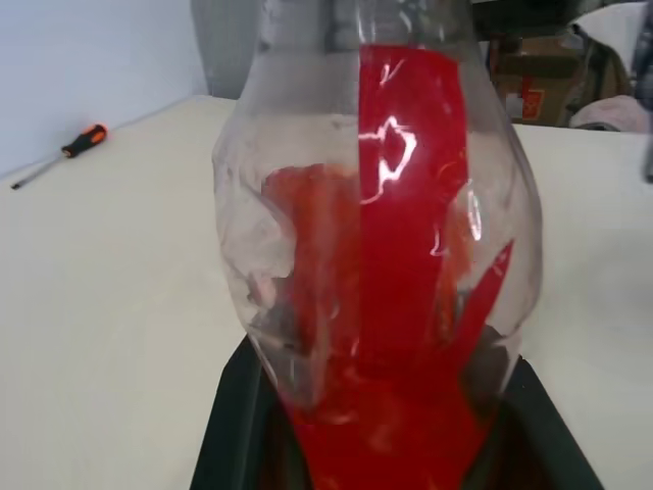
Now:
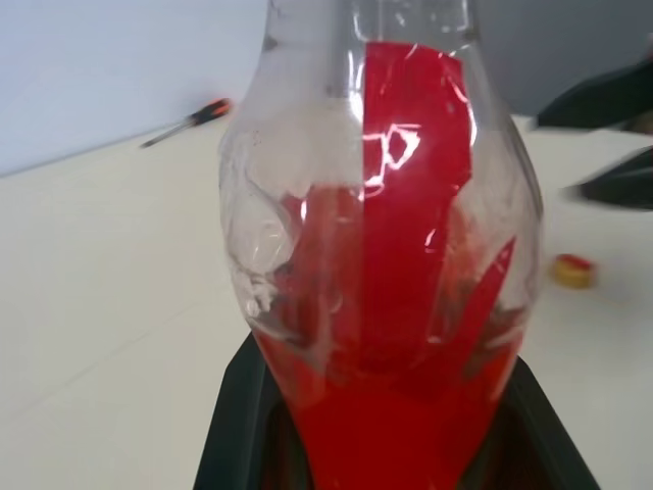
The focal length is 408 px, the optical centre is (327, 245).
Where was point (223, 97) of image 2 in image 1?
[96, 123]
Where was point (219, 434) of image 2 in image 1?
on the gripper
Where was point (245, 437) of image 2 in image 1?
on the gripper
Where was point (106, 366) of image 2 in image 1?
out of view
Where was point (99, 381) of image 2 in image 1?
out of view
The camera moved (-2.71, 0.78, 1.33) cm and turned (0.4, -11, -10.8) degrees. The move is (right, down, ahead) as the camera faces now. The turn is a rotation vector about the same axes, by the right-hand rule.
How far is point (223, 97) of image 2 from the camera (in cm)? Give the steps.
Same point in image 1: (96, 123)
Lens distortion: small
With the camera's turn undone = (96, 123) rotated by (-0.4, 11, 10.8) degrees = (214, 105)
Disparity in x = 214 - 223 = -9 px, too small to triangulate
Estimated depth ~ 73.0 cm
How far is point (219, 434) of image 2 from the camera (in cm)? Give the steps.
Same point in image 1: it moves with the camera, so can't triangulate
Estimated depth ~ 6.0 cm
